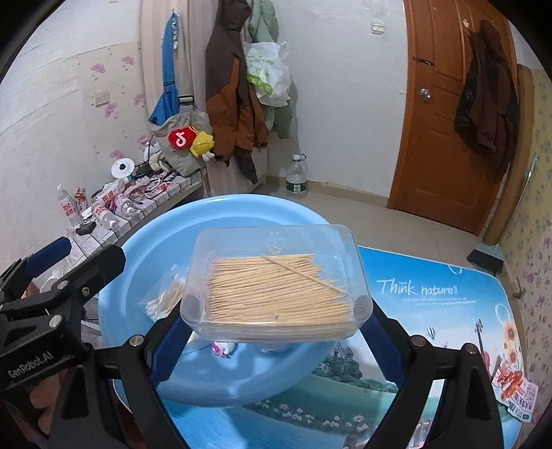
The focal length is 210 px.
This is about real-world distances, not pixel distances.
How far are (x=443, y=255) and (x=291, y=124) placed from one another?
4.261 ft

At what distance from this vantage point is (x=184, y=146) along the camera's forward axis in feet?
2.630

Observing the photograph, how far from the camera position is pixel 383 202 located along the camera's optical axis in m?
1.445

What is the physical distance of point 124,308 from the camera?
165 millimetres

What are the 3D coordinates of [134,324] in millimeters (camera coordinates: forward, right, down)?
(164, -144, 88)

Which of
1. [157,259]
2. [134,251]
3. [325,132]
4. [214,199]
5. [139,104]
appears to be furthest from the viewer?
[325,132]

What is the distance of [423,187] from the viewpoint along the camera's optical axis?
1.220 meters

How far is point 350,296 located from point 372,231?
1.295m

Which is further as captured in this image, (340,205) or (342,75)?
(340,205)

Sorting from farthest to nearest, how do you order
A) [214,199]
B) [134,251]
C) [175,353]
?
[214,199] > [134,251] > [175,353]

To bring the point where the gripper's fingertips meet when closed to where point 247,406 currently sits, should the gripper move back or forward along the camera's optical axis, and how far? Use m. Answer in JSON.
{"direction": "forward", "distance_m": 0.028}

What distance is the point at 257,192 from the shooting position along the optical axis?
1.658 metres

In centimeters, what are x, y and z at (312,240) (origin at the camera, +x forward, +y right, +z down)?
(12.7, 2.1, 0.2)

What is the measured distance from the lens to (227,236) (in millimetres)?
131

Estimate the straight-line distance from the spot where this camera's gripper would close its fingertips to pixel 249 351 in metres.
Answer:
0.121

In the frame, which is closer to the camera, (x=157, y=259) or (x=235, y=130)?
(x=157, y=259)

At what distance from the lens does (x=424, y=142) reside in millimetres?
1041

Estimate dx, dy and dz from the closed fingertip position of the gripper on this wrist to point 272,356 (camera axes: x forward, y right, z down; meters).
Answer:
(0.070, -0.005, 0.090)

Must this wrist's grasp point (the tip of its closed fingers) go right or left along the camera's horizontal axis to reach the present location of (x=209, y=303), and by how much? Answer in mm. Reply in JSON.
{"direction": "left", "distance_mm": 37}

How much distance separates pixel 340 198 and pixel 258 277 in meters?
1.561

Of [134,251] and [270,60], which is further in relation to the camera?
[270,60]

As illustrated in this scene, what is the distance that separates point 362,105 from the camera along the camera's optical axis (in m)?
1.103

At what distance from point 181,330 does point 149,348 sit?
25mm

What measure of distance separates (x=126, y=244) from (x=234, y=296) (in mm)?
190

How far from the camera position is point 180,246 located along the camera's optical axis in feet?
0.900

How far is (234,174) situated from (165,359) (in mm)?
1276

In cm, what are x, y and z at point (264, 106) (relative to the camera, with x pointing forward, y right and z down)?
(97.1, -6.7, -69.3)
